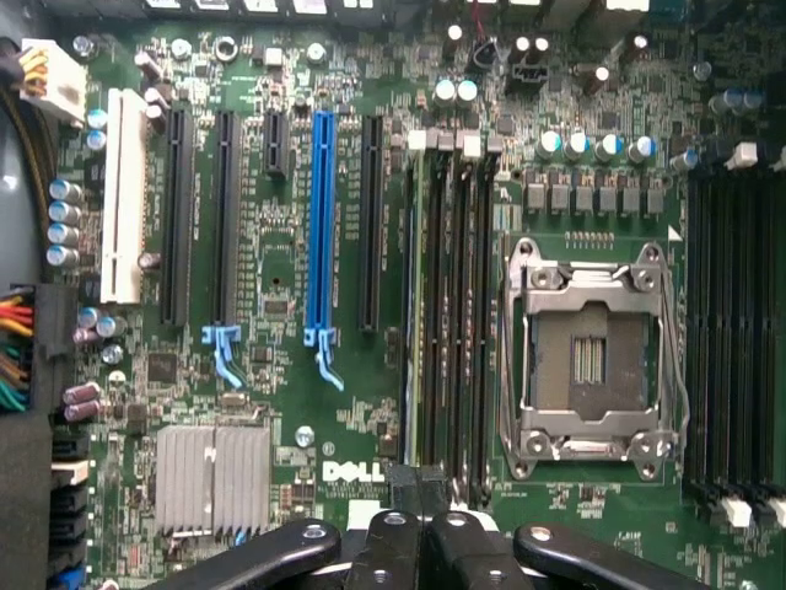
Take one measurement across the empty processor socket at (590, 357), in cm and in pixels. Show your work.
Actual size ≈ 8.4 cm
Edge pixels: (589, 459), (591, 261)
Apparent size = √((591 − 589)² + (459 − 261)²) = 198 px
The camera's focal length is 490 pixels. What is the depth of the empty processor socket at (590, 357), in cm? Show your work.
Distance from the camera = focal length × actual size ÷ apparent size = 490 × 8.4 ÷ 198 = 20.8 cm
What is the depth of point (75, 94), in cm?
19.9
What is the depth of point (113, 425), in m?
0.205
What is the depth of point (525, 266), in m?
0.207
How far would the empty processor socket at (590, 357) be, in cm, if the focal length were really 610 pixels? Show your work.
Distance from the camera = focal length × actual size ÷ apparent size = 610 × 8.4 ÷ 198 = 25.9 cm
